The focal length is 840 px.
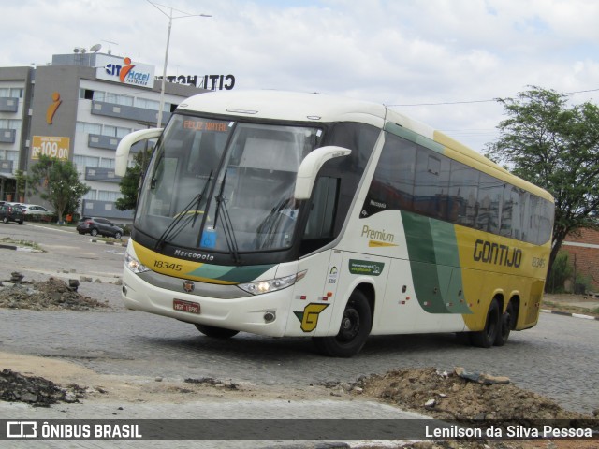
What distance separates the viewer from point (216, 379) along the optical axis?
362 inches

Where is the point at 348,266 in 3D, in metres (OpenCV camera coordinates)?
(0.70, 0.59, 11.90)

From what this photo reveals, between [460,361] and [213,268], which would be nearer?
[213,268]

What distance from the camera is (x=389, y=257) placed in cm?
1302

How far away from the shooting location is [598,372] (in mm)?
14336

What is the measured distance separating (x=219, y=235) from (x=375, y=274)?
2.88 metres

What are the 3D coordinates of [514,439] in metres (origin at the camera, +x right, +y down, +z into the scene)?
(2.00, 2.00, 7.79)

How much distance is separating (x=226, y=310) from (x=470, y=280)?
7130mm

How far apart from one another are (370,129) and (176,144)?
2.83 metres

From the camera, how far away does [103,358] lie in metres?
9.79

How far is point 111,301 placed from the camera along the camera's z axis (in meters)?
17.0

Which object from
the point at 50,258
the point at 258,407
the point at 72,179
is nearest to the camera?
the point at 258,407

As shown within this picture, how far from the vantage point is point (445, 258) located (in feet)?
49.5

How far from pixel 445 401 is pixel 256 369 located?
8.77 feet

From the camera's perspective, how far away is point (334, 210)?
11.5 meters

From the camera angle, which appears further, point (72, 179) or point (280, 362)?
point (72, 179)

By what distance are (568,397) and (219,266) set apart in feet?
16.2

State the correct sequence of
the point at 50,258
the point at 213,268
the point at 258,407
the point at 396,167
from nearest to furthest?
1. the point at 258,407
2. the point at 213,268
3. the point at 396,167
4. the point at 50,258

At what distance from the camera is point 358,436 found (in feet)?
23.3

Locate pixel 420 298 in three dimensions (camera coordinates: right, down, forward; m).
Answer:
(2.06, 1.26, 14.21)

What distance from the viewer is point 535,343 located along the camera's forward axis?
65.0ft

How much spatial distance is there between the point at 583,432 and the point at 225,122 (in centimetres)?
607
